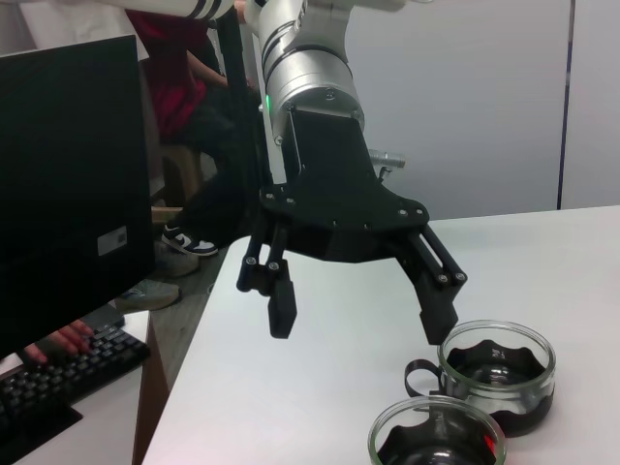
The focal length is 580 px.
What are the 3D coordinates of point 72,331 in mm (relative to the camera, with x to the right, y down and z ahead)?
(-359, 141, 872)

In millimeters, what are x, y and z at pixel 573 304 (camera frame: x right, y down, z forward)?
(222, 59, 509)

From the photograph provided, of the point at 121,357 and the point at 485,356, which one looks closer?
the point at 485,356

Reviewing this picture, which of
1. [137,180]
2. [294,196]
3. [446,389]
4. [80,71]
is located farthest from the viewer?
[137,180]

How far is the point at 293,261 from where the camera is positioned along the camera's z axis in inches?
25.40

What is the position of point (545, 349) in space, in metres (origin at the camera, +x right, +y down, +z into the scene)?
(0.154, 0.076, 0.396)

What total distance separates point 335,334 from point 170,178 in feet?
7.052

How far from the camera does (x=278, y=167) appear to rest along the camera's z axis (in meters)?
0.809

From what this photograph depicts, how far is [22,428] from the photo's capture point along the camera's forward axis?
732 millimetres

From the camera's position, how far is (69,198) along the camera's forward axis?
2.401 ft

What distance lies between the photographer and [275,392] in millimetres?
452

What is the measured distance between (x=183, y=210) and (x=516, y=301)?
6.575 feet

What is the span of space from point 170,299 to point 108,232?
1.301 metres

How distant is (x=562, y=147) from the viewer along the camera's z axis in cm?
76.1

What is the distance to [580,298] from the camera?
51.5 cm

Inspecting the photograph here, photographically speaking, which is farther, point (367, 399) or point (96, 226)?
point (96, 226)

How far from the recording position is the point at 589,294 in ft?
1.706

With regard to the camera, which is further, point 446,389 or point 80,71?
point 80,71

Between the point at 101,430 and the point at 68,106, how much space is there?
395 mm

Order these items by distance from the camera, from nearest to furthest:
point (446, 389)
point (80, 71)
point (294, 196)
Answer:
point (294, 196) < point (446, 389) < point (80, 71)

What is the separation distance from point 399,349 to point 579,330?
0.144m

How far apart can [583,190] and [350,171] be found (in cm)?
54.2

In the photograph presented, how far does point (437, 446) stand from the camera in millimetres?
361
